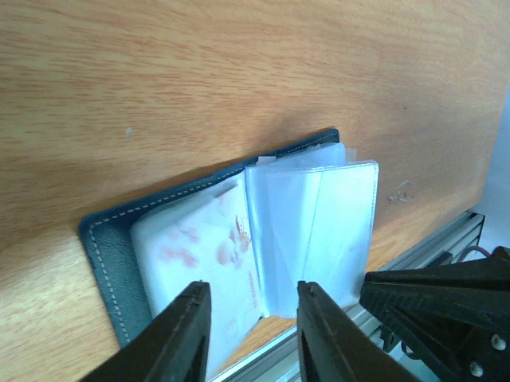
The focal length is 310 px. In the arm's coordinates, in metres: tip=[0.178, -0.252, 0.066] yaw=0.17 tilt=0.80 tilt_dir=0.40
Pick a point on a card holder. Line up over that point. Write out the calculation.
Card holder: pixel (103, 230)
Where the gripper would land: (175, 247)
Error right in the image ~ -0.023 m
Error up in the image ~ 0.012 m
Image right, in the arm's axes = (cos(yaw), sin(yaw)) = (cos(0.17), sin(0.17)) = (0.986, 0.169)
Image up, in the arm's axes = (-sin(yaw), cos(yaw)) = (-0.169, 0.986)
Move = error right * image right + error up * image up = -0.023 * (0.986, 0.169) + 0.012 * (-0.169, 0.986) = (-0.025, 0.008) m
Goal = tip + move = (0.178, -0.252) + (-0.025, 0.008) = (0.153, -0.244) m
Distance to move = sqrt((-0.025)**2 + 0.008**2) = 0.026 m
Lined up before moving (within 0.02 m)? 0.026 >= 0.02, so no
